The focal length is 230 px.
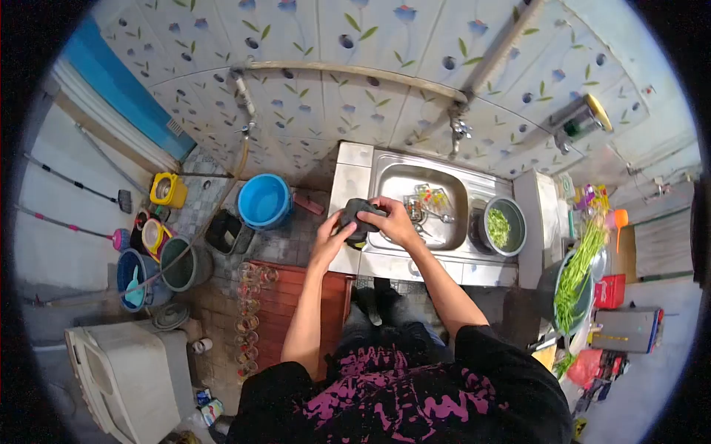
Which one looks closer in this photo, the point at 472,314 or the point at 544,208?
the point at 472,314

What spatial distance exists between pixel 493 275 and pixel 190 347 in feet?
5.998

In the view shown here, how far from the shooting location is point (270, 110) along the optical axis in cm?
67.9

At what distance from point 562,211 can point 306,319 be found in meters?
1.656

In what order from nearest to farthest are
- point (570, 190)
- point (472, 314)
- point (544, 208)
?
point (472, 314) → point (544, 208) → point (570, 190)

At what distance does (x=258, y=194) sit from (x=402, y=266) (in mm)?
953

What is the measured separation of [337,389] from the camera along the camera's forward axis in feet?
0.962

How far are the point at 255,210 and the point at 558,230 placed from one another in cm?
160.7

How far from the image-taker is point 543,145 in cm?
57.7

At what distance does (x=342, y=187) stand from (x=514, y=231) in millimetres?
715

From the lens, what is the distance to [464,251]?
828 millimetres

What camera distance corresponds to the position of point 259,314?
0.777m

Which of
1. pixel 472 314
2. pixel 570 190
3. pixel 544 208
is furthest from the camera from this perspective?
pixel 570 190

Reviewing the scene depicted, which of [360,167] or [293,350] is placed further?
[360,167]

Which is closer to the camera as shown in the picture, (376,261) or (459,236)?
(376,261)

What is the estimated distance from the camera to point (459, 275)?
797 mm

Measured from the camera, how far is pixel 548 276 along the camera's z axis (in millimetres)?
653

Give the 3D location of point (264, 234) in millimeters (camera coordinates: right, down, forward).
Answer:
(-641, 23, 1407)

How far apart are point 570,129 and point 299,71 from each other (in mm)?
798

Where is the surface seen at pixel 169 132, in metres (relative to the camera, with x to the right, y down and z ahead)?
(-1.586, -0.811, 1.236)

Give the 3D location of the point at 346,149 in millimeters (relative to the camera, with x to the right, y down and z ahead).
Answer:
(-58, -304, 817)

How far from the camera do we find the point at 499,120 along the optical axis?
21.44 inches

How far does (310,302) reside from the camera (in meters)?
0.439
